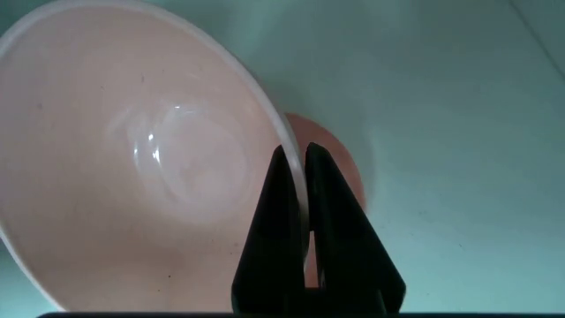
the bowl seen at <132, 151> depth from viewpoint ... 173 millimeters
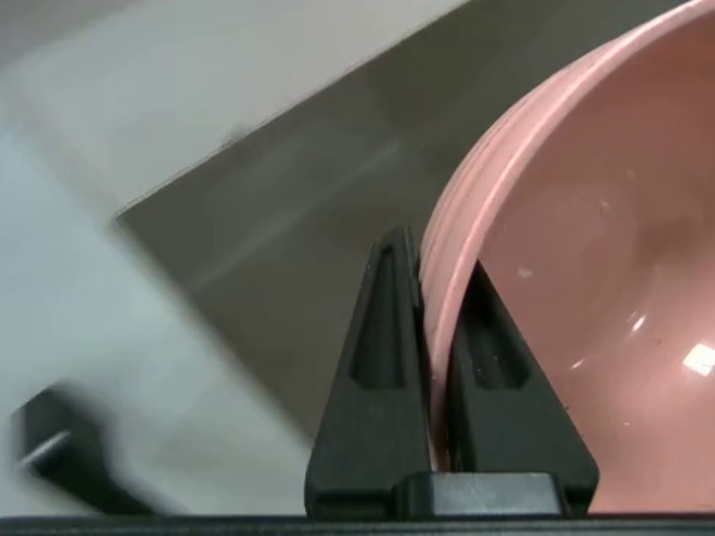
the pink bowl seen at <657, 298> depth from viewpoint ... 159 millimeters
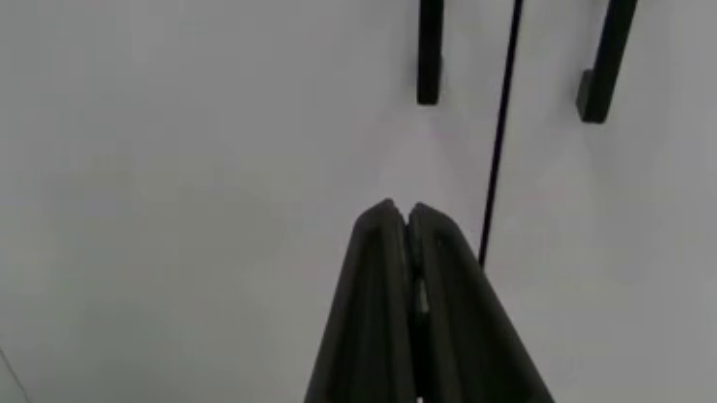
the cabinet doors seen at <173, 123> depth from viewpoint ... 355 millimeters
